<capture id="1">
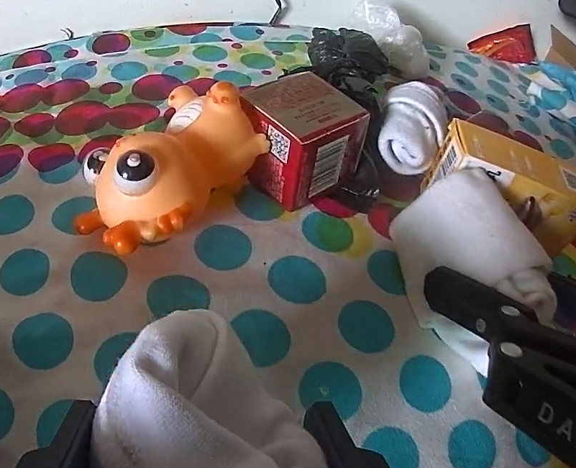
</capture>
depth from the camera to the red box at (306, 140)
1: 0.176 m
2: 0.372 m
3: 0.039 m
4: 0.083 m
1
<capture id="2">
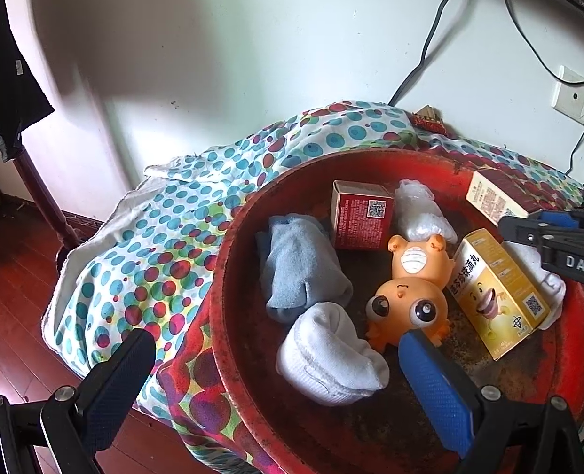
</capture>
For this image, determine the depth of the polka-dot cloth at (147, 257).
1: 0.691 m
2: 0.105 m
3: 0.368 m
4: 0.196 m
3
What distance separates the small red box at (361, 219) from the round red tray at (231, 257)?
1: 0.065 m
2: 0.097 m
2
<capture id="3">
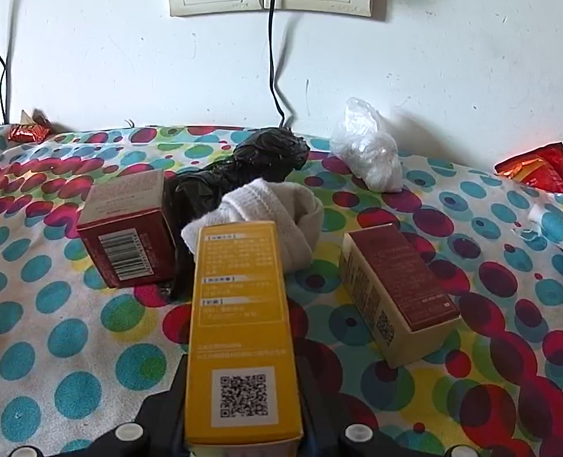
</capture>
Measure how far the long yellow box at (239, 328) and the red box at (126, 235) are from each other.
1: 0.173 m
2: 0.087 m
2
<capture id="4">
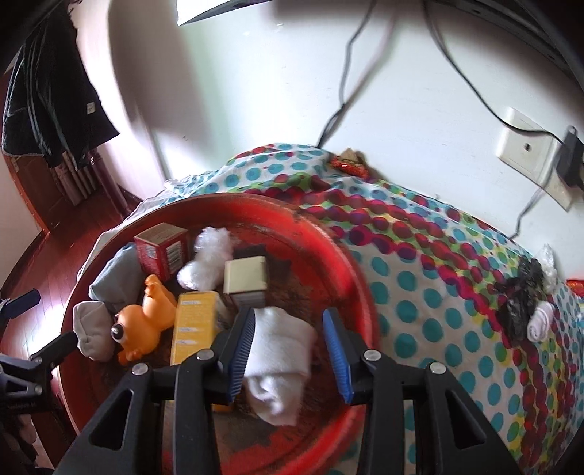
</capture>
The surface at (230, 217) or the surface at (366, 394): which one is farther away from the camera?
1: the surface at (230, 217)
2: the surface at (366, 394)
1
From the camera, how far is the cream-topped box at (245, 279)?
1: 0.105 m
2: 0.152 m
2
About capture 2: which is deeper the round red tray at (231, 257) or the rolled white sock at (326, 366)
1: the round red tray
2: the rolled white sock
1
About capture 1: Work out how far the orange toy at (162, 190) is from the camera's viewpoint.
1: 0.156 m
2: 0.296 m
1
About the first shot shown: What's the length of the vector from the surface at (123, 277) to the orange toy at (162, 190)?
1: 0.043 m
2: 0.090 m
1
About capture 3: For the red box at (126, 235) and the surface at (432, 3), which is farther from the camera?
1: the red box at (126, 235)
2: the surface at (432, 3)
2
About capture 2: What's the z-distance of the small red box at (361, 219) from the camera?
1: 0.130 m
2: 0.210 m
2
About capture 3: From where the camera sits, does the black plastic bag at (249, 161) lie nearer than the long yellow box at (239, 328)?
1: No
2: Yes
1
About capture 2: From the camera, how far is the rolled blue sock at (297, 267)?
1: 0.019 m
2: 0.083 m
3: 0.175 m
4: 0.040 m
3
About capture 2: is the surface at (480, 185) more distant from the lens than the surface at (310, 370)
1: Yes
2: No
1
